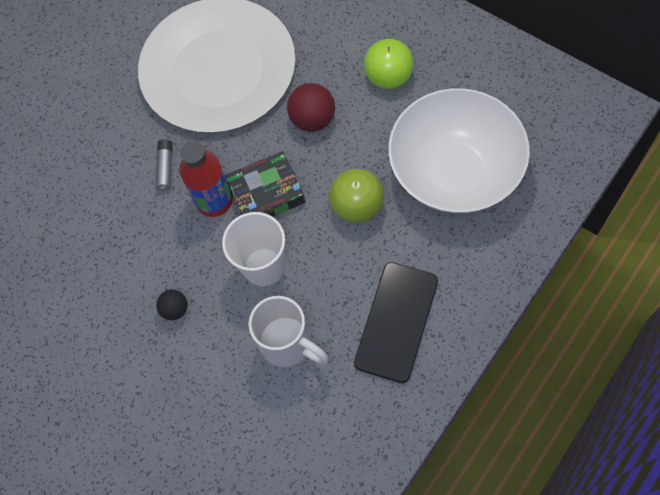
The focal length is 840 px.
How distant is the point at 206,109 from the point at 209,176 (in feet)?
0.613

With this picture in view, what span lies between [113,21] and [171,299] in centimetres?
48.1

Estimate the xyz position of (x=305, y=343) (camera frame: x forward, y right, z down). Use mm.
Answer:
(992, -29, 113)

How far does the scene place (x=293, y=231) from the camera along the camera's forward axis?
3.701ft

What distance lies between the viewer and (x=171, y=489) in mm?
1013

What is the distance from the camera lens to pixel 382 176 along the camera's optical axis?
3.771ft

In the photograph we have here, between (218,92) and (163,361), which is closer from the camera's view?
(163,361)

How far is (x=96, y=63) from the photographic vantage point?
1250 millimetres

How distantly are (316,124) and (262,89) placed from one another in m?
0.117

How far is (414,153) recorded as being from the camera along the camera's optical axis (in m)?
1.144

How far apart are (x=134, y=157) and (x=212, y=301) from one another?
0.812ft

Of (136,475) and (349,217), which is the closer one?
(136,475)

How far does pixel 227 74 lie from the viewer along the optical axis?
4.011ft

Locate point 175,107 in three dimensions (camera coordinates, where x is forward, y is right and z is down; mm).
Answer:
(1198, -221, -199)

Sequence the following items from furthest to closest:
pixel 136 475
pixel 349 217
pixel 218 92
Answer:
pixel 218 92, pixel 349 217, pixel 136 475

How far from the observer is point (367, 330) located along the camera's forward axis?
1062mm

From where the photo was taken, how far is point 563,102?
1.173 m
